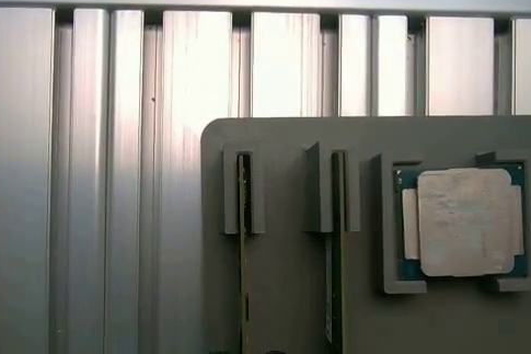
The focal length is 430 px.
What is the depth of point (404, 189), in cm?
17.4
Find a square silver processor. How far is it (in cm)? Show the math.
Position in the image: (470, 224)
Edges: (468, 168), (470, 275)
Span in pixels = √((470 - 468)² + (275 - 168)²) = 107 px
Actual span ≈ 4.3 cm
Distance = focal length × actual span / span in pixels = 430 × 4.3 / 107 = 17.3 cm
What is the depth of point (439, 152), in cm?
18.6
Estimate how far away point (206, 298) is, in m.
0.187
